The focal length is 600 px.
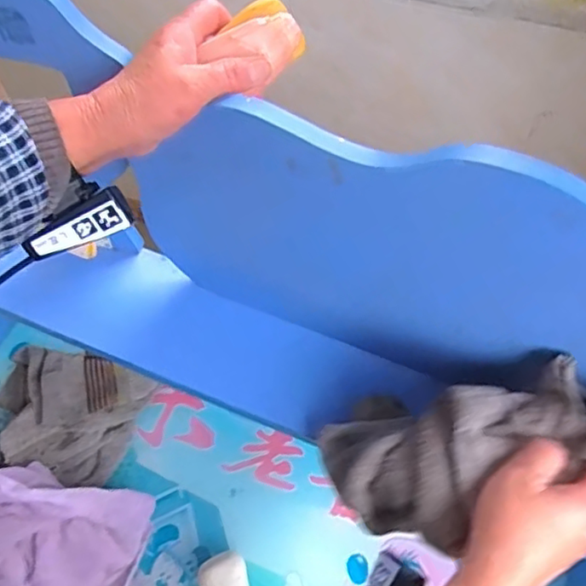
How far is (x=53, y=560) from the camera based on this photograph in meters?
0.559

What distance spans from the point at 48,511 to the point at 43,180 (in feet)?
1.018

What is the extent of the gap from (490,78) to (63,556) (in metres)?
0.733

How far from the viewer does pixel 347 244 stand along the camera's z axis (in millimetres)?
455

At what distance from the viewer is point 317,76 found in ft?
2.903

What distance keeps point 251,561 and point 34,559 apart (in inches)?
7.69

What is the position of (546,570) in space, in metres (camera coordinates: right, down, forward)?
(0.149, 0.163, 0.358)

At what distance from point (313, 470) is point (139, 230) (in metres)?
0.304

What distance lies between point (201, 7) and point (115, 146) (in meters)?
0.114

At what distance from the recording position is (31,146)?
0.354m

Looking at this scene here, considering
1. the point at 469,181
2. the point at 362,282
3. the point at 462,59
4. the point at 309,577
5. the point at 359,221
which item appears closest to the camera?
the point at 469,181

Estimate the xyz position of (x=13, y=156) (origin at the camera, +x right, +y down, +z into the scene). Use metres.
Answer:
(-0.159, -0.079, 0.348)

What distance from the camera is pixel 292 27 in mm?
403

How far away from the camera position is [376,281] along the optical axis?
472mm

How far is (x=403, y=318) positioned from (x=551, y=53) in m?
0.446

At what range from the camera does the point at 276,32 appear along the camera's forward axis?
403 mm

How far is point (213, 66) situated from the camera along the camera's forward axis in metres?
0.390

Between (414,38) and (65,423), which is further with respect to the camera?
(414,38)

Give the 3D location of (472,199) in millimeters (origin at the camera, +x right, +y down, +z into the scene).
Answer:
(111, -58, 368)

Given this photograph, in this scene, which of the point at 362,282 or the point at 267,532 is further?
the point at 267,532

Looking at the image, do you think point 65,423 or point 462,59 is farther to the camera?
point 462,59

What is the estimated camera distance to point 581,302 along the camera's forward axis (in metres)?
0.399

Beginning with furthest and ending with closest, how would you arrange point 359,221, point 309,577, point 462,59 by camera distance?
1. point 462,59
2. point 309,577
3. point 359,221
